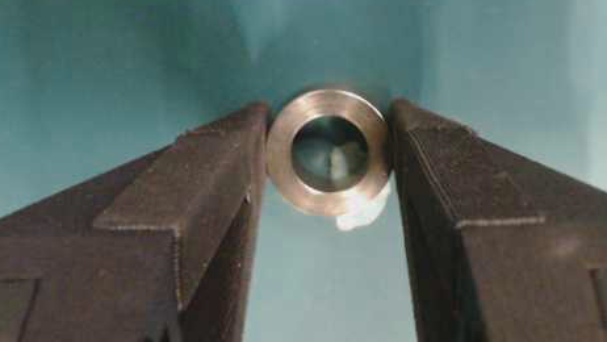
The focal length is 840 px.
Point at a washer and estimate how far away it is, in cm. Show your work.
Position in the image: (330, 101)
Edges: (328, 88), (328, 215)
Apparent span = 215 − 88 = 127 px
Real span ≈ 2.5 cm
Depth = focal length × real span ÷ apparent span = 840 × 2.5 ÷ 127 = 16.5 cm
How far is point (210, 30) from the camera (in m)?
0.151
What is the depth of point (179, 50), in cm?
15.2
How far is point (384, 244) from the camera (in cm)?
16.2
